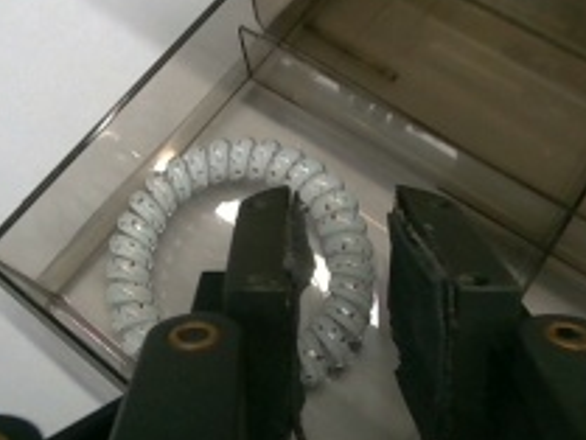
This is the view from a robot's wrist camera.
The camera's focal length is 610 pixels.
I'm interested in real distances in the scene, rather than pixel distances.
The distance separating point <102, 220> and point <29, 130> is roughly 4 cm.
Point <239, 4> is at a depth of 12 cm.
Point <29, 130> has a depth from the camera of 14 cm.
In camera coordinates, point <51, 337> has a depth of 12 cm.
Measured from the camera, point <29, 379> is 12 cm away.
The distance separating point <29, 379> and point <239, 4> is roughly 8 cm.
